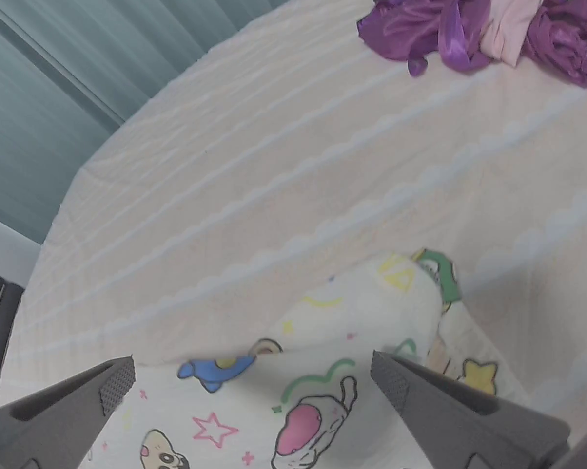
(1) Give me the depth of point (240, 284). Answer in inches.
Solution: 7.8
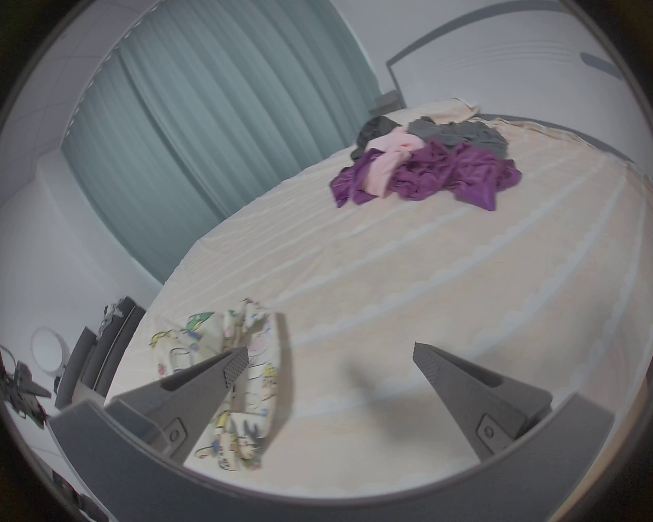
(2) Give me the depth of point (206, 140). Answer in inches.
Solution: 43.2
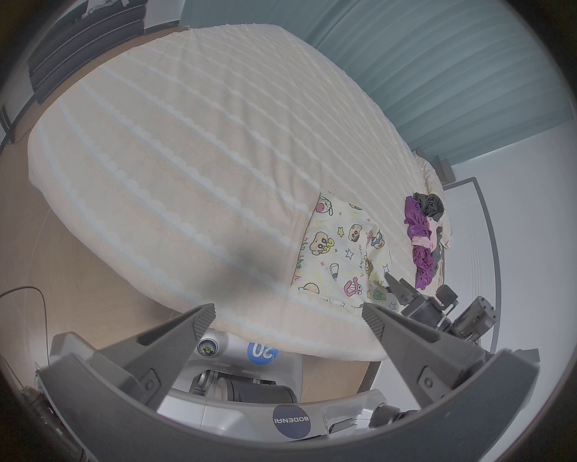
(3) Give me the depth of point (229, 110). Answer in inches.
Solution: 10.6
